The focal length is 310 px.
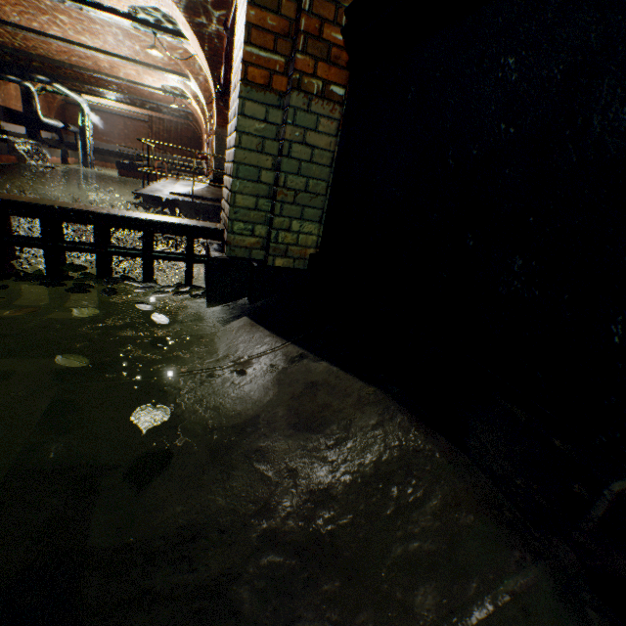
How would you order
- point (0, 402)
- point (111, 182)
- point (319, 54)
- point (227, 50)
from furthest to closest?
point (111, 182)
point (227, 50)
point (319, 54)
point (0, 402)

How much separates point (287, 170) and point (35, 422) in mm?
1900

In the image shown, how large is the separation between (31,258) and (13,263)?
44.8 inches

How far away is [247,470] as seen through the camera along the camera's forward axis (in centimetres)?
109

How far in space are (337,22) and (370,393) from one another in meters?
2.11

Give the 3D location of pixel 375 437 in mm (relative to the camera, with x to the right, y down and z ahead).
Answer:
(215, 431, 1082)

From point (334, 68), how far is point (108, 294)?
6.71 ft

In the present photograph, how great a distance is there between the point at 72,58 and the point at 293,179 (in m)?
20.8

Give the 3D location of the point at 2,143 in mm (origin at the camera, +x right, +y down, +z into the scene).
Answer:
(-19270, -10530, 19422)

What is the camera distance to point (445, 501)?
2.80ft

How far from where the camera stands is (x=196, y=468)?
1.11m

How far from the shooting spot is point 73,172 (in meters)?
31.3

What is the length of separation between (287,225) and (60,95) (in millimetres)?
37405

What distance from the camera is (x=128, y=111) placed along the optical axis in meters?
28.7

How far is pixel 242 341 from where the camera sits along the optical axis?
6.08 feet

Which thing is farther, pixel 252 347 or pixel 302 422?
pixel 252 347

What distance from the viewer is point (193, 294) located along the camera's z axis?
237 cm

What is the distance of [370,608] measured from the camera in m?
0.72

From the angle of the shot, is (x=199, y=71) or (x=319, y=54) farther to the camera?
(x=199, y=71)

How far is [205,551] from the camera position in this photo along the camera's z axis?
0.87 meters

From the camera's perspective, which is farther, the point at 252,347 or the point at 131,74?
the point at 131,74

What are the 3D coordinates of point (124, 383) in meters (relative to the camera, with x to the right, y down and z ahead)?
(-0.90, 0.34, 1.50)

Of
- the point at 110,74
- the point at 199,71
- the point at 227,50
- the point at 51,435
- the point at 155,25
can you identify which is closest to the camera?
the point at 51,435
